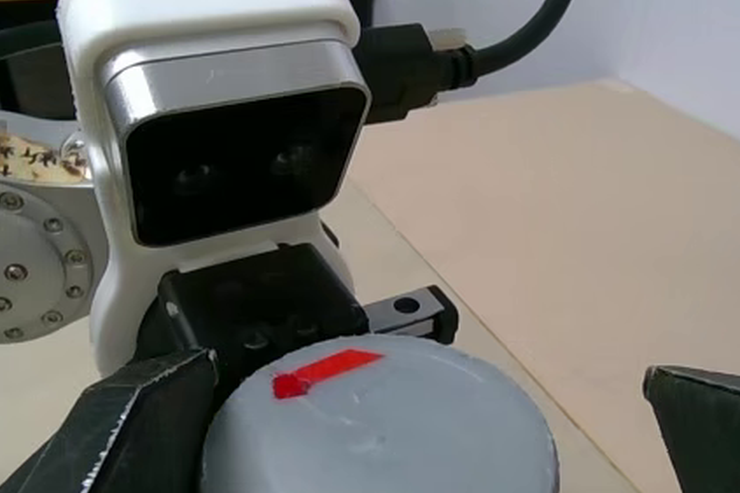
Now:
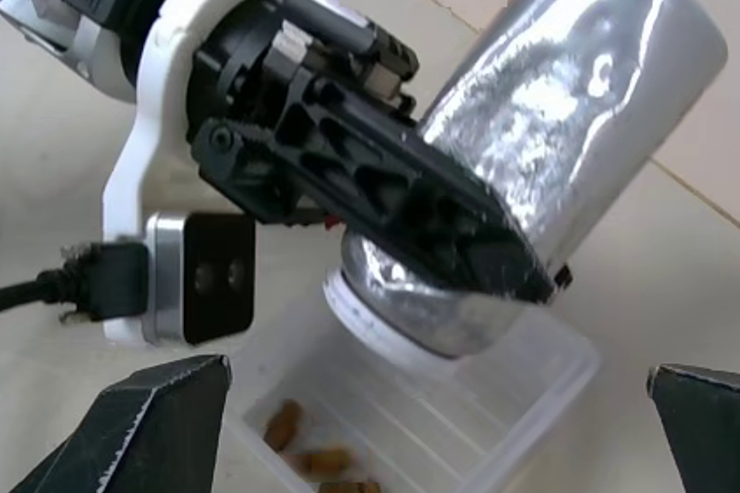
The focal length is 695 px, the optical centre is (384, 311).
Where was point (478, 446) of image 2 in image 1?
out of view
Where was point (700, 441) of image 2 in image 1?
on the gripper
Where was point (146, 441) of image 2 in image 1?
on the gripper
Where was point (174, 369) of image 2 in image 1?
on the gripper
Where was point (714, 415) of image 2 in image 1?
on the gripper
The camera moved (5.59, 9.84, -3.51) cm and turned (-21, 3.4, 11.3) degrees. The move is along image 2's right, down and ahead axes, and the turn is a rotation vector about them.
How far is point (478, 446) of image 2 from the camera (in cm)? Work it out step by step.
In image 1: out of view, so can't triangulate
Depth by eye ≈ 26.3 cm
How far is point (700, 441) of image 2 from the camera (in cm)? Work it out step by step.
In image 1: it moves with the camera, so can't triangulate
Depth by eye ≈ 9.1 cm
